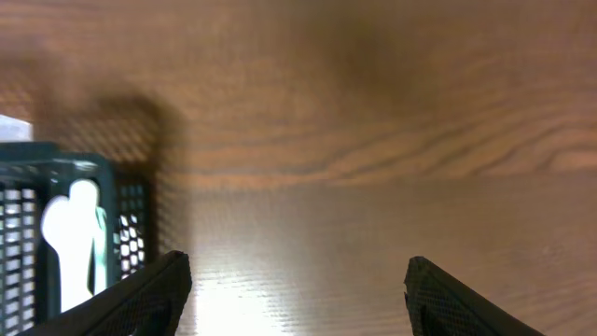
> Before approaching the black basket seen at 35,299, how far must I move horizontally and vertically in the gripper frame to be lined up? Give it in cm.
left 24.5 cm; down 15.9 cm
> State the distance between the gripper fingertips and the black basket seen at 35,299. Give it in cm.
about 32.0 cm
